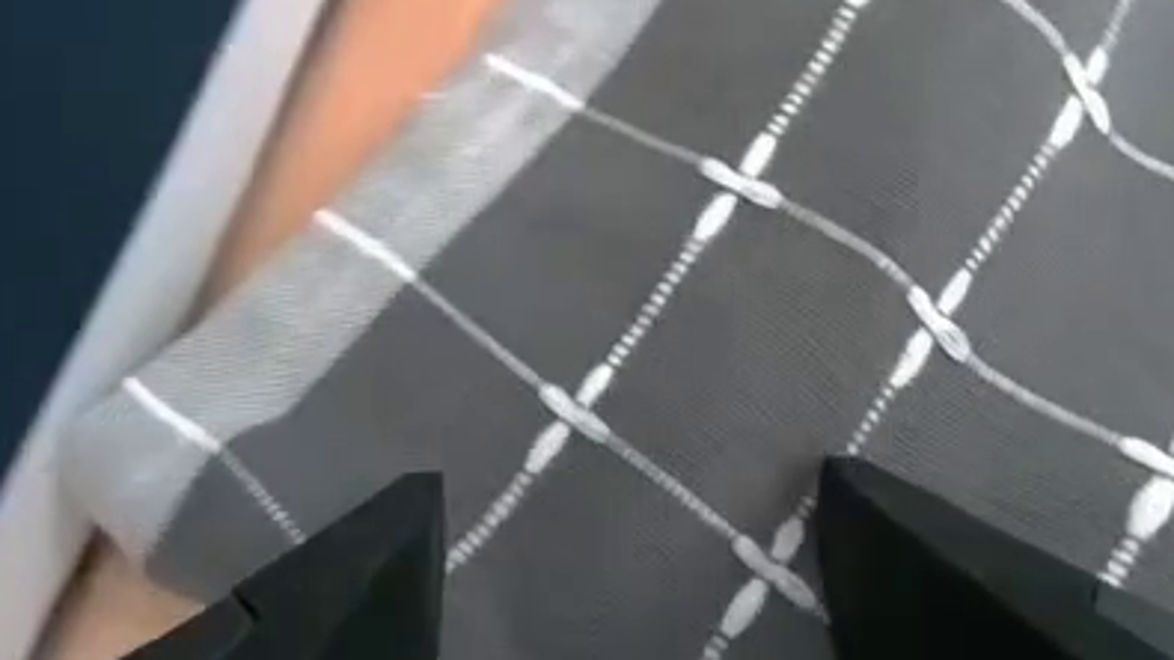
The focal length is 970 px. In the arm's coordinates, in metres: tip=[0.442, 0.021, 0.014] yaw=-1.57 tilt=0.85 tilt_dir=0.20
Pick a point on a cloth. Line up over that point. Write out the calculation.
Cloth: at (937, 167)
Where the gripper would land: (645, 541)
Error right in the image ≈ 0.041 m
Error up in the image ≈ 0.045 m
Image right, in the arm's axes = (cos(yaw), sin(yaw)) = (cos(-1.57), sin(-1.57)) = (0.001, -1.000)
Image up, in the arm's axes = (-sin(yaw), cos(yaw)) = (1.000, 0.001)
Move = error right × image right + error up × image up = 0.041 × (0.001, -1.000) + 0.045 × (1.000, 0.001) = (0.045, -0.041) m
Goal = tip + move = (0.442, 0.021) + (0.045, -0.041) = (0.487, -0.020) m
Distance to move = √(0.045² + (-0.041)²) = 0.061 m
Lined up to begin with (within 0.02 m)? 0.061 ≥ 0.02, so no
